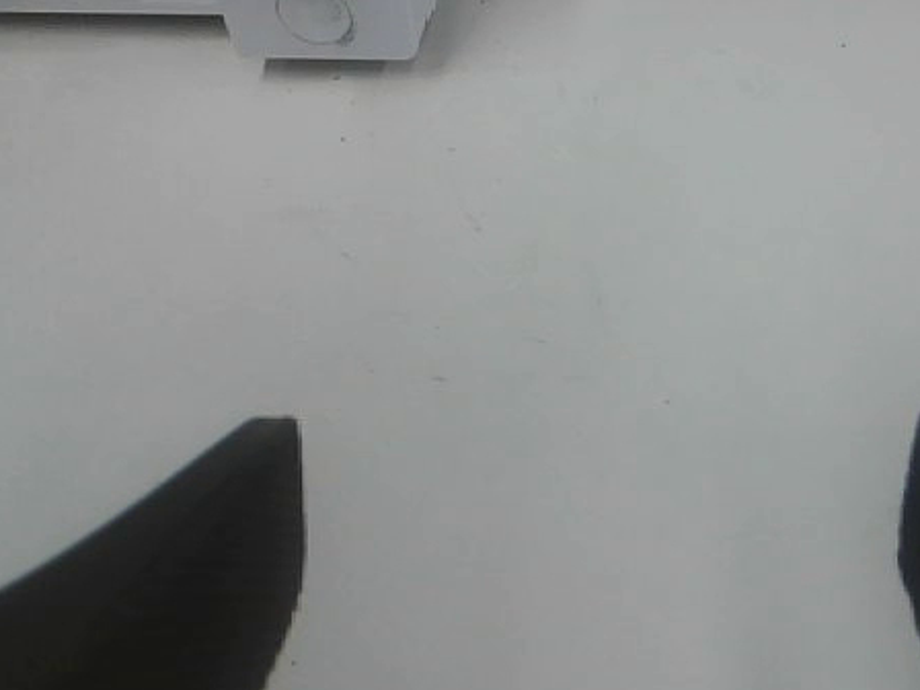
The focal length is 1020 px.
* **the round button located at (313, 13) from gripper fingertips:** 430 millimetres
